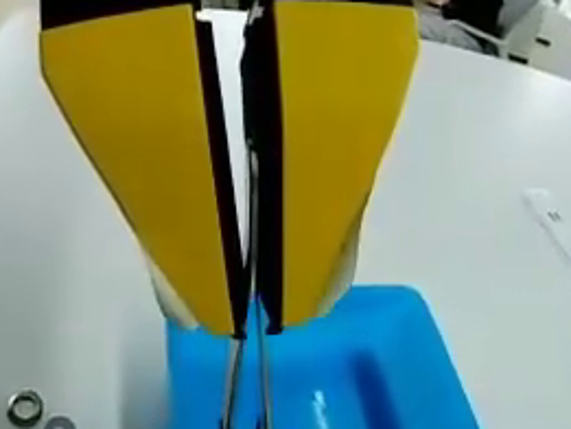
Q: Ranking pixel column 449, row 7 and pixel column 381, row 18 by distance from the camera, which comes out farther?
A: pixel column 449, row 7
Q: Tell me how much more distant pixel column 554, row 38 is than pixel column 425, row 156.
A: 231.7 cm
Q: How far is pixel column 22, row 71 from me, looking through this camera?
A: 43.0 cm
